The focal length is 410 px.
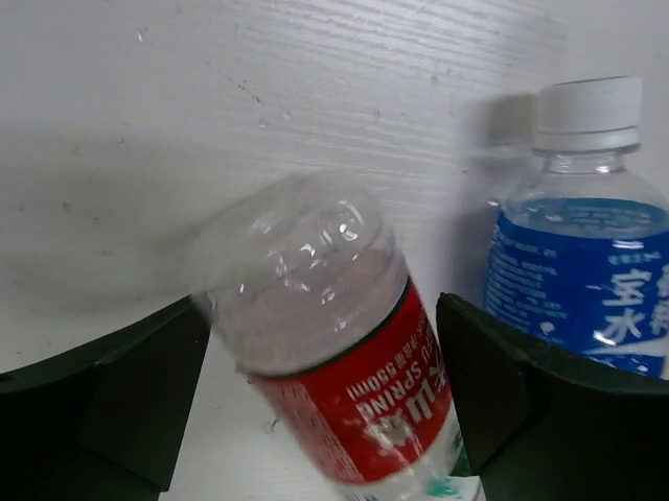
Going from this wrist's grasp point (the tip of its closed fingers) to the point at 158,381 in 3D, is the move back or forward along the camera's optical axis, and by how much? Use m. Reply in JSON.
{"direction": "back", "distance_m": 0.042}

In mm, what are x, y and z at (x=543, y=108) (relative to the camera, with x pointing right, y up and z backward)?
(72, 52, -142)

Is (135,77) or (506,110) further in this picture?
(506,110)

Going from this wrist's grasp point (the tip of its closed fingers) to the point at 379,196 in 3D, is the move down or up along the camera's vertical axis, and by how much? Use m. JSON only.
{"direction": "up", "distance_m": 0.039}

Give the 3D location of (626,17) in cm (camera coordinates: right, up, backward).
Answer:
(11.1, 9.2, -15.6)

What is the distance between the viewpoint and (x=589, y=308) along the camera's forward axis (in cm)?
12.9

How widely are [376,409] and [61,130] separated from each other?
5.09 inches

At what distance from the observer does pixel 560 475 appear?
0.068m

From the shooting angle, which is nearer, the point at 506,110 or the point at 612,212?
the point at 612,212

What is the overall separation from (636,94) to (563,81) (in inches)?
1.56

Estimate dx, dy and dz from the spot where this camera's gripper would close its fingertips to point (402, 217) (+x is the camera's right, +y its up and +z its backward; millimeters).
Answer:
(32, 32, -15)

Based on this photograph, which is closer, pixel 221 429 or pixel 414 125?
pixel 414 125

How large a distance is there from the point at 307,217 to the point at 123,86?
71mm

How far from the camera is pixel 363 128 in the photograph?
0.149 m

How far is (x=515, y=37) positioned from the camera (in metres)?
0.149

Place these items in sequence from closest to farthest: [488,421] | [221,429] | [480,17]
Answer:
[488,421]
[480,17]
[221,429]

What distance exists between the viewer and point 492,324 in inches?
4.25

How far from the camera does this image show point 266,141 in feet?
0.468

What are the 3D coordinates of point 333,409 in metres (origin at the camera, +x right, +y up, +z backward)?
(-0.001, -0.043, -0.115)

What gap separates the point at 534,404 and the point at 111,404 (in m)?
0.085

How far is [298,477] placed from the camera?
0.202m

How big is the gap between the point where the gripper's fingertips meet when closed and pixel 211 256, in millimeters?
44

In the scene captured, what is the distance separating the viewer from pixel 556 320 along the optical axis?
0.134m

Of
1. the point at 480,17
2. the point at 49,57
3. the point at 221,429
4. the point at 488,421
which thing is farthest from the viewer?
the point at 221,429

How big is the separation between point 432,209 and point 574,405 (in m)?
0.113

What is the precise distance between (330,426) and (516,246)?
0.280ft

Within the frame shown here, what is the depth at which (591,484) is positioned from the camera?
6.2 centimetres
